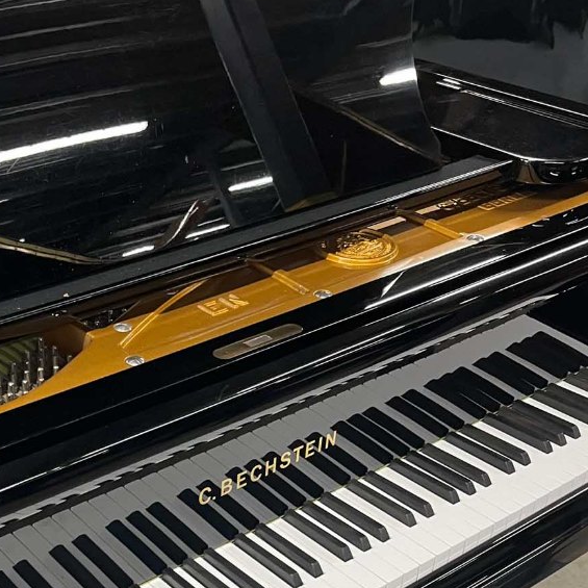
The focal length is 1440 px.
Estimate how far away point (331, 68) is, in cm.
153.6
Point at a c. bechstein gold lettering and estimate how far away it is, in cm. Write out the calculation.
Location: (267, 466)
Edges: (199, 499), (337, 433)
Span in pixels = √((337 − 199)² + (499 − 433)²) = 153 px
Real span ≈ 14.1 cm
Depth = focal length × real span / span in pixels = 1440 × 14.1 / 153 = 132.7 cm
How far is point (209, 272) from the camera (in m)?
1.355
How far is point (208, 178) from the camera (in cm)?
140.2
